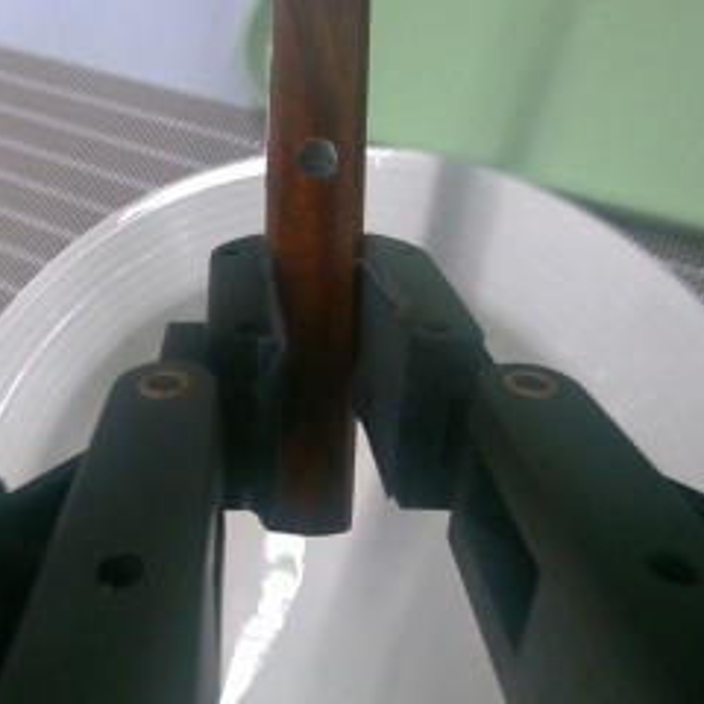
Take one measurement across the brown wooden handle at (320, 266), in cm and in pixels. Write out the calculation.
Physical size ≈ 1.2 cm
Endpoints: (273, 265), (352, 267)
Apparent size = √((352 − 273)² + (267 − 265)²) = 79 px
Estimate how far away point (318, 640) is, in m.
0.163
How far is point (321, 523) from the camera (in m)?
0.102
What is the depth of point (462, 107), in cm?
19.3
